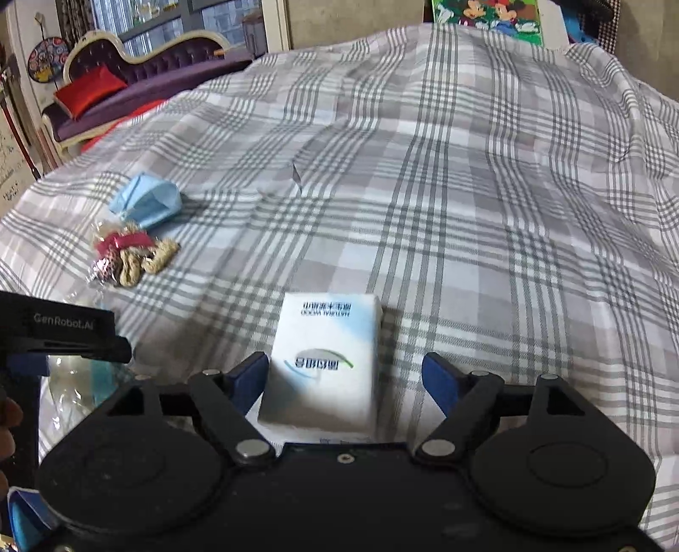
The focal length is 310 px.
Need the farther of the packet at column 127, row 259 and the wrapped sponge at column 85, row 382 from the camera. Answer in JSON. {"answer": "packet"}
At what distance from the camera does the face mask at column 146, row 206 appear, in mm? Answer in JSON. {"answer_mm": 249}
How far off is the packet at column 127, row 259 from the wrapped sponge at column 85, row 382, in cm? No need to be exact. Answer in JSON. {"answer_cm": 12}
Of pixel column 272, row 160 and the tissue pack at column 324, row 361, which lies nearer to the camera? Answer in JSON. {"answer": "tissue pack at column 324, row 361"}
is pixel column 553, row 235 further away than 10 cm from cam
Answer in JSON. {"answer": true}
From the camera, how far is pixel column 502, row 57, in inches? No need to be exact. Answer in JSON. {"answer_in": 14}
